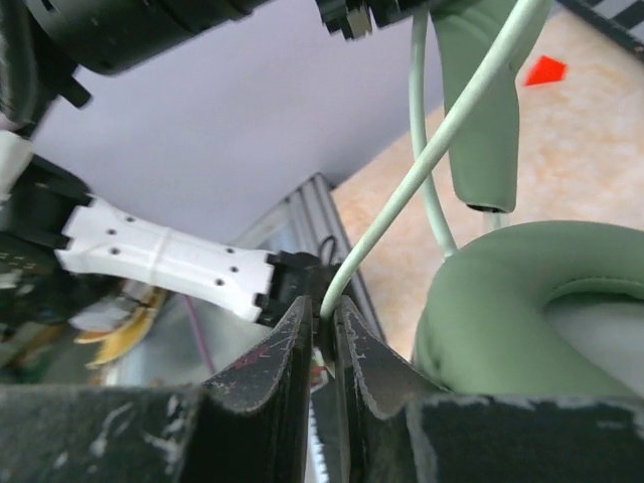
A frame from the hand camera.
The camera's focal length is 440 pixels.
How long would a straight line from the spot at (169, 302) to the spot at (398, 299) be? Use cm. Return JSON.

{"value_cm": 52.2}

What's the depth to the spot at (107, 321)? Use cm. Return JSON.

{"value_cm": 80.3}

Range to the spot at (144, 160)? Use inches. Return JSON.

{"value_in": 26.7}

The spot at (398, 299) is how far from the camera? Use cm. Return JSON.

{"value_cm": 52.7}

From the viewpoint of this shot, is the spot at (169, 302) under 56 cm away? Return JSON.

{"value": false}

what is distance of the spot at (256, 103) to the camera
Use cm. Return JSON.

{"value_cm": 65.2}

